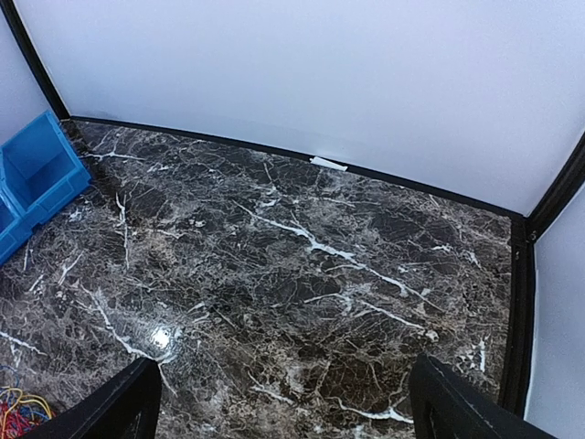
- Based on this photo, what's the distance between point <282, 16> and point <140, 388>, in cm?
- 42.6 cm
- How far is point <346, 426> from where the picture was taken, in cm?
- 27.2 cm
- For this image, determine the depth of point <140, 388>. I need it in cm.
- 8.1 cm
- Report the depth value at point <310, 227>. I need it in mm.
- 427 mm
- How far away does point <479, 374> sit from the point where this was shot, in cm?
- 28.2 cm
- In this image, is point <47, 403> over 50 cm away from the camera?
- no
